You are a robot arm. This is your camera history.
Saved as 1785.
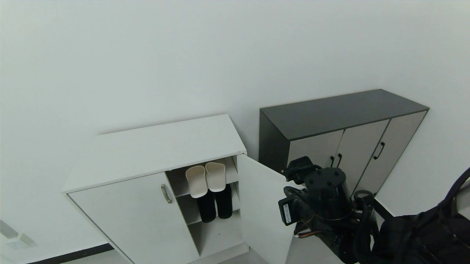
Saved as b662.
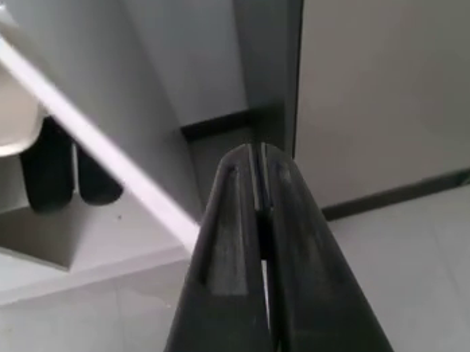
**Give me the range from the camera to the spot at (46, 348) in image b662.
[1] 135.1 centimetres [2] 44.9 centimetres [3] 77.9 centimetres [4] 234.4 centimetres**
3

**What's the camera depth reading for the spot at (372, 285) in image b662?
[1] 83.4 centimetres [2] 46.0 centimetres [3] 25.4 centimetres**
1

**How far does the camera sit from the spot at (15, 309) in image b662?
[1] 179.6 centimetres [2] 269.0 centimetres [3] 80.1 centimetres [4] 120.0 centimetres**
3

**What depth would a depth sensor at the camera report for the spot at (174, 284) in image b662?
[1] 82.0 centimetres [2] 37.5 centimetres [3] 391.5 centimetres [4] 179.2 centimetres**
1

